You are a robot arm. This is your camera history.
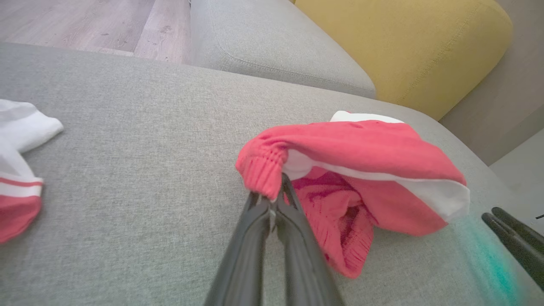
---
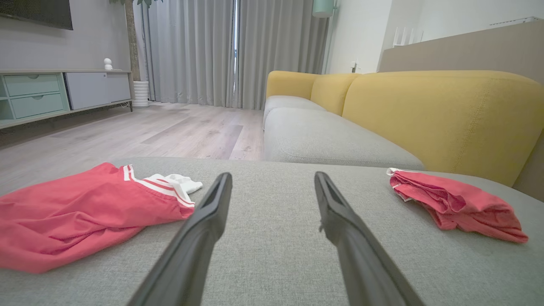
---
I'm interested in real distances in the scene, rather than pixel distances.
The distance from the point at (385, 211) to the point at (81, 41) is 321 centimetres.
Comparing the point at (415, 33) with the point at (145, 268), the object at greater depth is the point at (415, 33).
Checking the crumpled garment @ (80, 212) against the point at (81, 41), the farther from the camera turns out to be the point at (81, 41).
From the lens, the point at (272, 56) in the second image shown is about 344 centimetres away.
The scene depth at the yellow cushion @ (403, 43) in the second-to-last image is 66 centimetres.
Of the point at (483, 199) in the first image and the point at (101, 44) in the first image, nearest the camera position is the point at (483, 199) in the first image.
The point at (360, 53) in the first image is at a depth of 82 centimetres.
